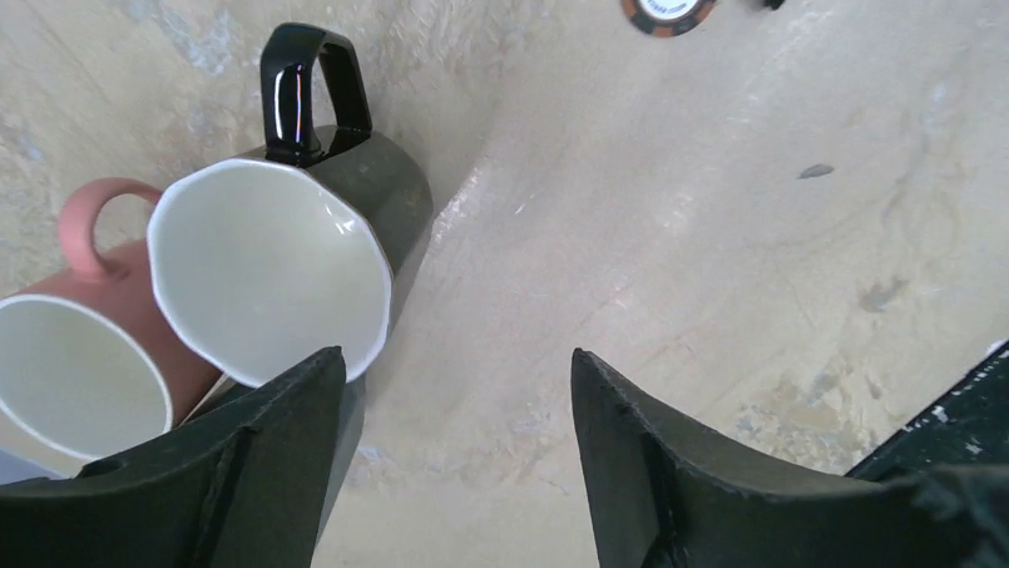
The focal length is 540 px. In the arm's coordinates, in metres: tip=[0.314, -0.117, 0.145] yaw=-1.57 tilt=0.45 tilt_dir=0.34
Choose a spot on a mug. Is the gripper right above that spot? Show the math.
Mug: pixel (291, 228)
Where the gripper would land: (509, 211)
Offset right in the image ≈ -0.057 m
Offset up in the image ≈ 0.026 m, ignoring height (the point only appears below the landing spot because of the viewpoint)
Image right, in the arm's axes = (cos(yaw), sin(yaw)) = (cos(-1.57), sin(-1.57)) = (0.001, -1.000)
Image up, in the arm's axes = (-sin(yaw), cos(yaw)) = (1.000, 0.001)
Move = offset right · image right + offset up · image up = -0.057 · (0.001, -1.000) + 0.026 · (1.000, 0.001) = (0.026, 0.057) m
Target = tip + move = (0.314, -0.117) + (0.026, 0.057) = (0.340, -0.060) m
Distance to move = √(0.026² + 0.057²) = 0.063 m
Lined up (within 0.02 m)? 0.063 ≥ 0.02, so no
